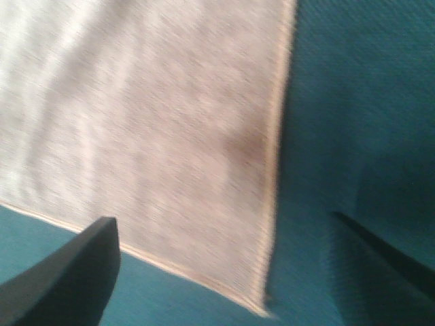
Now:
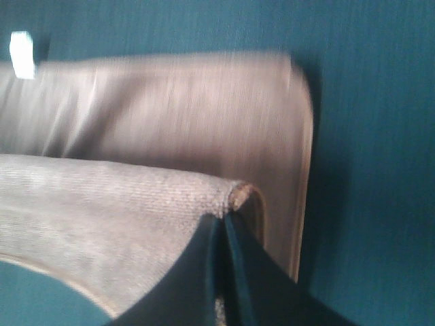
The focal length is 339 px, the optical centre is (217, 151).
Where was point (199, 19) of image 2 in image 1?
out of view
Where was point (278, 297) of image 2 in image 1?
on the gripper
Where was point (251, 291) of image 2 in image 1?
on the gripper
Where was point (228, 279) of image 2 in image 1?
on the gripper
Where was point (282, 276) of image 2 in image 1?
on the gripper
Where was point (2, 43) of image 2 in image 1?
out of view
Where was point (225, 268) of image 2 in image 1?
on the gripper
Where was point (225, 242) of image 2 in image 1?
on the gripper
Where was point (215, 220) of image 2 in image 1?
on the gripper
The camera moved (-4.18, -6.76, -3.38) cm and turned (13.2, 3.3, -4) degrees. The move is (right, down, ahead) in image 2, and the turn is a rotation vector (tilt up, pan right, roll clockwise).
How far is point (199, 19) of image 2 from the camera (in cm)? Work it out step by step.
In image 1: out of view, so can't triangulate
Depth ~ 21.7 cm
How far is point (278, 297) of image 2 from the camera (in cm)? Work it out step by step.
In image 1: it moves with the camera, so can't triangulate
Depth ~ 6.9 cm
